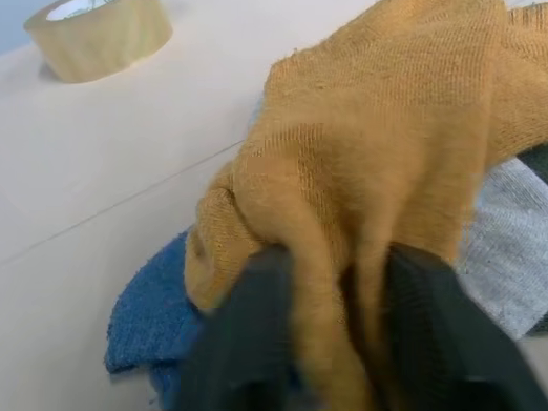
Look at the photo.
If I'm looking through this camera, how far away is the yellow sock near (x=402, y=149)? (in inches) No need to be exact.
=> Somewhere near 4 in.
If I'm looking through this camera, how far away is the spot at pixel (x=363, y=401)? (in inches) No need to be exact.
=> Somewhere near 3 in.
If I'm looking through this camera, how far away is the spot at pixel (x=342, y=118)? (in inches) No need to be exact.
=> Somewhere near 4 in.
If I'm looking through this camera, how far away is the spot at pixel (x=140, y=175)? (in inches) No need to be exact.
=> Somewhere near 9 in.
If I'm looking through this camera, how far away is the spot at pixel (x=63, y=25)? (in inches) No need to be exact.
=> Somewhere near 13 in.
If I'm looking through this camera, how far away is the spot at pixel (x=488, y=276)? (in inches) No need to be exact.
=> Somewhere near 4 in.
